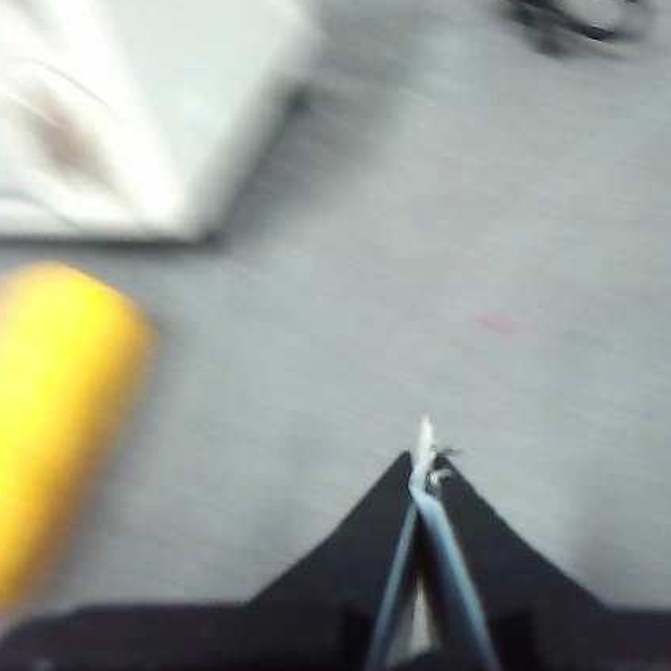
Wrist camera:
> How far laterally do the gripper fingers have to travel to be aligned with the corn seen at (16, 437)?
5.1 in to the left
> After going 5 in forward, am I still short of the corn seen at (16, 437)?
No
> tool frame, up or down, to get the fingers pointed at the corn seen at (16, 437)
Down
